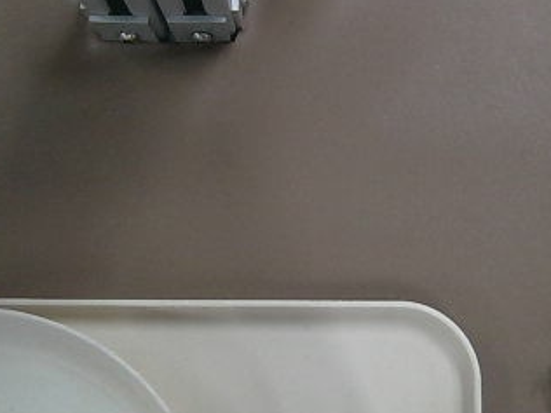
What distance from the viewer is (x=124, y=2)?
0.358 meters

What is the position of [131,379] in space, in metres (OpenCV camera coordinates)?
(-0.060, 0.073, 0.338)

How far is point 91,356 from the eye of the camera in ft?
1.125

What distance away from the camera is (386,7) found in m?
0.385

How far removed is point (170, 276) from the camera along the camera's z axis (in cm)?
36.6

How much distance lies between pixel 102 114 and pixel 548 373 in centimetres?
23.5

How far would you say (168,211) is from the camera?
0.372 meters

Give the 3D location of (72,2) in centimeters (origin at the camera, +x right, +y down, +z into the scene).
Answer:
(-9.6, -9.6, 39.5)

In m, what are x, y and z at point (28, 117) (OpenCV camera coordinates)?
(-0.114, -0.041, 0.385)

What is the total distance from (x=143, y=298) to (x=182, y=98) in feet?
0.311

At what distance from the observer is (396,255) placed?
0.362 m

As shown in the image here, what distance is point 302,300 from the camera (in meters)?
0.360

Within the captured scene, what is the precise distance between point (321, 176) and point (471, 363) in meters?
0.107

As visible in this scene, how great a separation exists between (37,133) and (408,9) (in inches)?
7.18

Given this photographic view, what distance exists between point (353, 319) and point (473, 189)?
0.081 m

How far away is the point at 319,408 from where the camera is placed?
0.349m

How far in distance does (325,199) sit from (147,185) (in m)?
0.082

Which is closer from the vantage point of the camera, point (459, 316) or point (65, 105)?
point (459, 316)

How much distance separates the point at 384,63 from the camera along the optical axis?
38.0 cm
